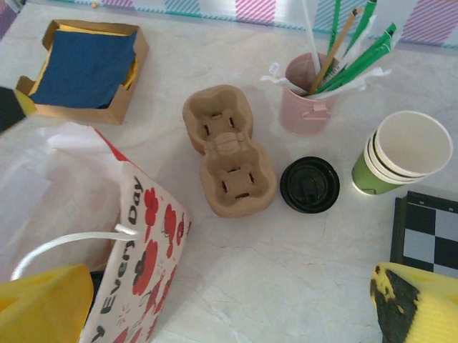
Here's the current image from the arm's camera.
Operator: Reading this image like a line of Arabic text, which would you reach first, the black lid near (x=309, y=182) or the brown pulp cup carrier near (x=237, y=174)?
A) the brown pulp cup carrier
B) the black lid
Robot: B
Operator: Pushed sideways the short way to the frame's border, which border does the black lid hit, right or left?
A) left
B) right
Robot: B
